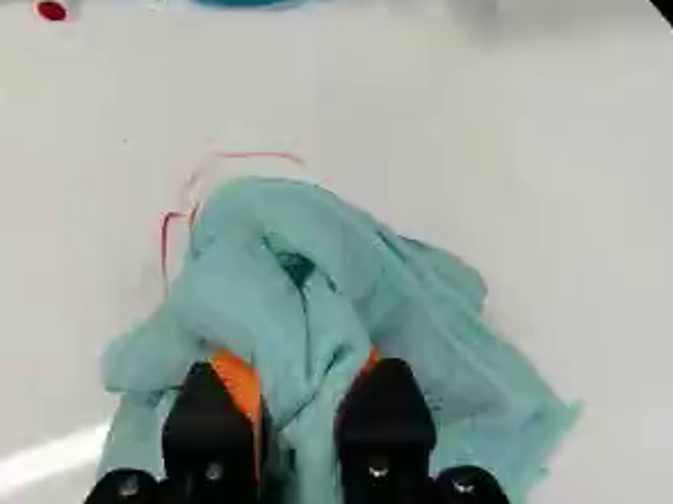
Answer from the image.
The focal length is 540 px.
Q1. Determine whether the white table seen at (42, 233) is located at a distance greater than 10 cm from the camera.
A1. yes

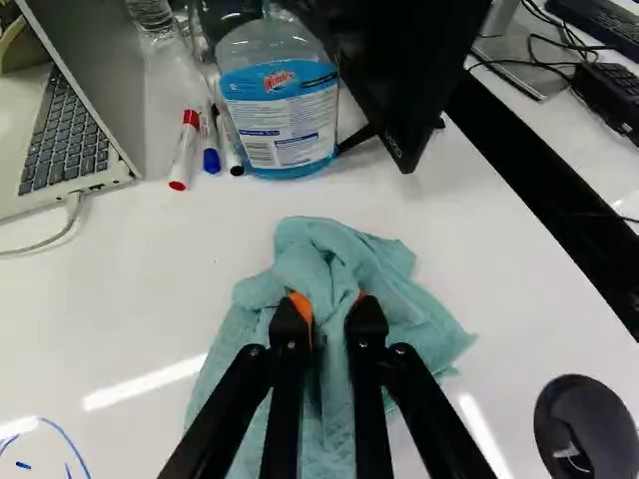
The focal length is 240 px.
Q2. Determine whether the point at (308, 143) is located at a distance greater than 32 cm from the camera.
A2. no

